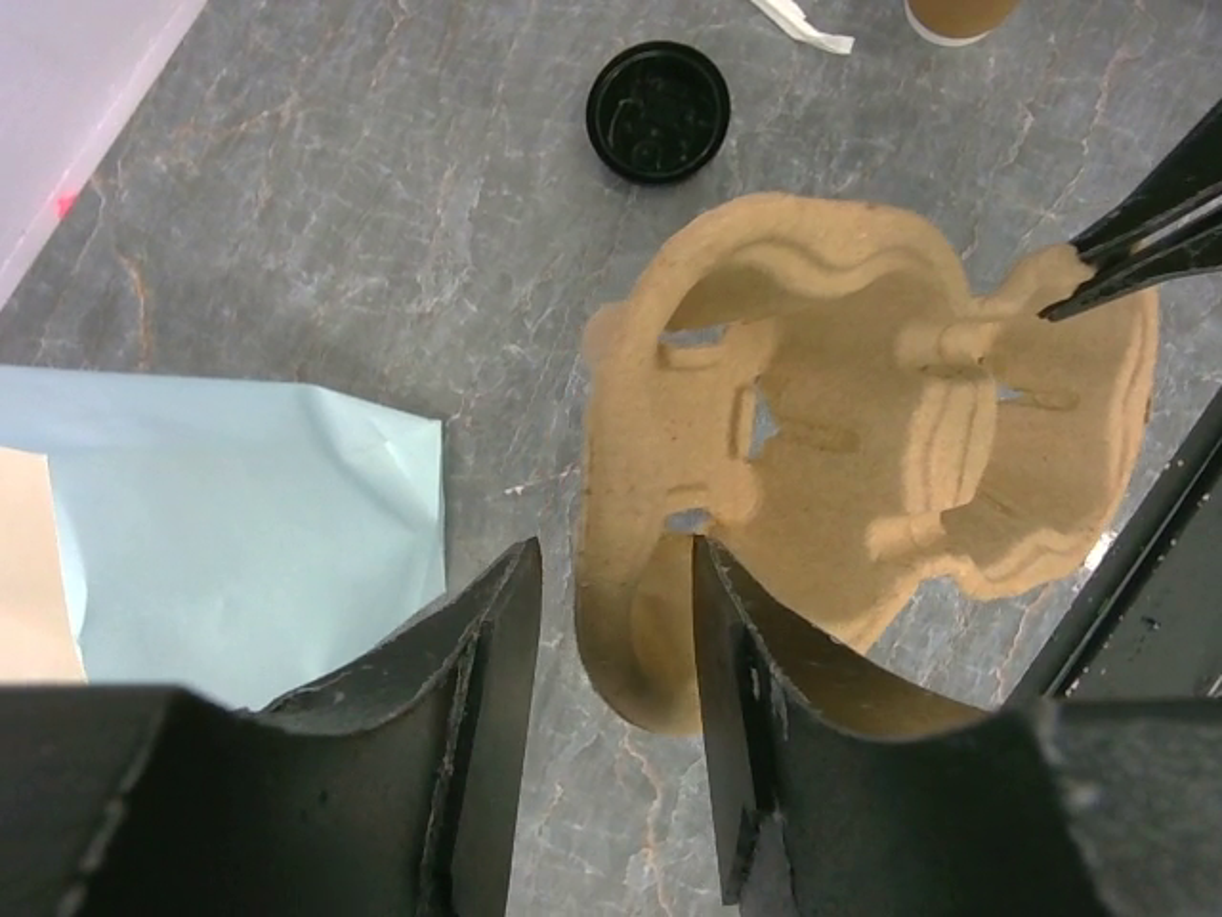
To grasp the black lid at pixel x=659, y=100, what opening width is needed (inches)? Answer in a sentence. From the image, the width of the black lid at pixel x=659, y=100 is estimated at 3.5 inches.
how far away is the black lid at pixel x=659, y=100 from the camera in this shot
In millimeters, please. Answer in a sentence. The black lid at pixel x=659, y=100 has a depth from the camera of 478 millimeters.
